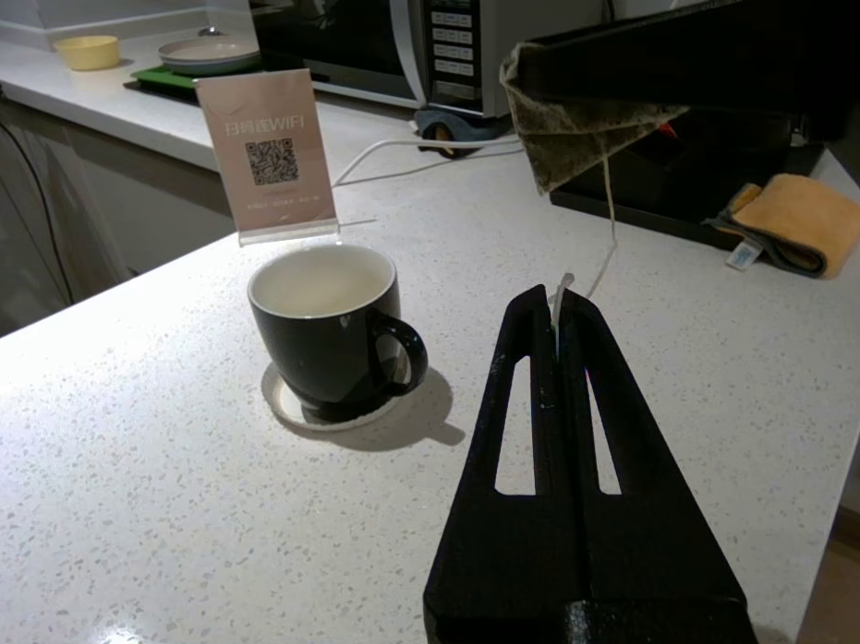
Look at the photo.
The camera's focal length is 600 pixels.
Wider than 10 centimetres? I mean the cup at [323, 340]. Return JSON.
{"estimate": false}
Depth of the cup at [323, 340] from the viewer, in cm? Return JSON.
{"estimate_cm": 35.2}
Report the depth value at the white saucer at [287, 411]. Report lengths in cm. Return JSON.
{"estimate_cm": 41.6}
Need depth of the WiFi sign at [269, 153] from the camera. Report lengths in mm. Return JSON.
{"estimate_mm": 573}
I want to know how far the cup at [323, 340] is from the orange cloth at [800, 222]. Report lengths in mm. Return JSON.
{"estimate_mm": 463}
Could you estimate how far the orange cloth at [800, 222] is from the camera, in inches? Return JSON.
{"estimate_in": 22.4}
